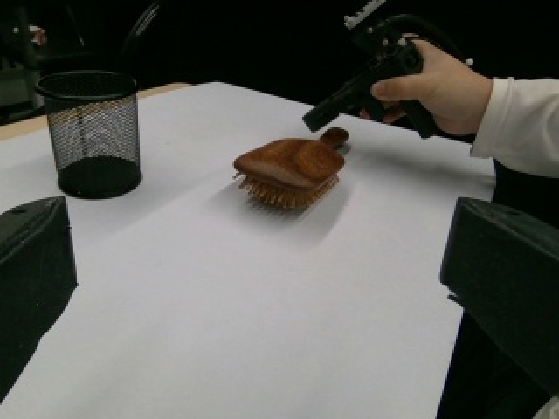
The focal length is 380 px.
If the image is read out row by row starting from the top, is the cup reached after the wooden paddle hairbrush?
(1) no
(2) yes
(1) no
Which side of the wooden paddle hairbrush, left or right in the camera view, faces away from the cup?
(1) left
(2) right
(2) right
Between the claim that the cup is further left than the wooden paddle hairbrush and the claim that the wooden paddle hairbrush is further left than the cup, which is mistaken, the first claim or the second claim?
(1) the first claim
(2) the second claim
(2) the second claim
